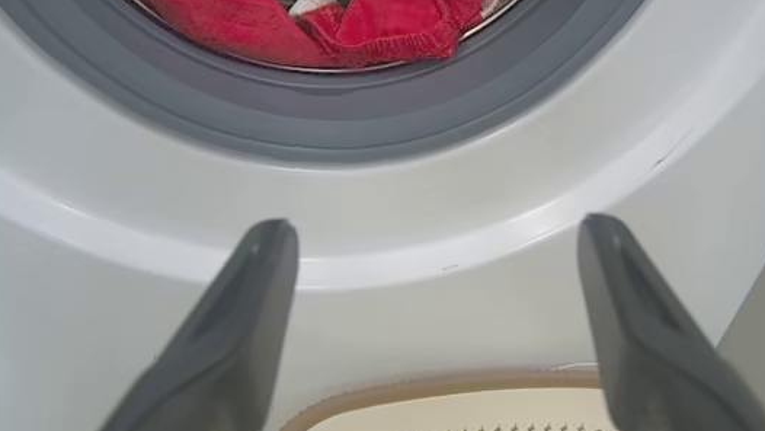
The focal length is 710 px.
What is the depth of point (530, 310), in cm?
47.1
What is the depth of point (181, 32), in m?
0.40
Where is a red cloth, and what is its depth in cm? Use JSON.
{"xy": [406, 19], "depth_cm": 42.5}
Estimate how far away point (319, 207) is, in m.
0.41
